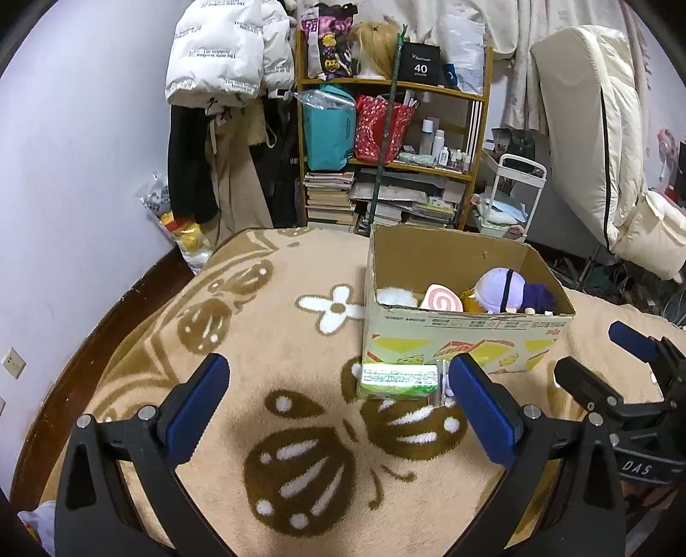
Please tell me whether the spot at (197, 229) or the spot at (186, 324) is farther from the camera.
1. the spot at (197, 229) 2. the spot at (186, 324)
1.
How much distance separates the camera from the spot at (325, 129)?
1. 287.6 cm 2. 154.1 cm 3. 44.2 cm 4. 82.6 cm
4.
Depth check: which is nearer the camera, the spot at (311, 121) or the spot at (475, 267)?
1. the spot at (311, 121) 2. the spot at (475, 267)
2.
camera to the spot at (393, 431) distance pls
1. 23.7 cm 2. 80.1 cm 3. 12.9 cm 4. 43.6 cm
1.
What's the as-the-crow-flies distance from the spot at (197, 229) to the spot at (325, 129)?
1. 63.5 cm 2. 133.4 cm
1.
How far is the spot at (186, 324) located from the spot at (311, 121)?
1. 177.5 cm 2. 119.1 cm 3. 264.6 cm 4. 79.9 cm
4.
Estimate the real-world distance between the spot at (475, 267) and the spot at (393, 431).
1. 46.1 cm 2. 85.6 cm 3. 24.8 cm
3.
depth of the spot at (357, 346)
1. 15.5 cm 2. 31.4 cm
2.
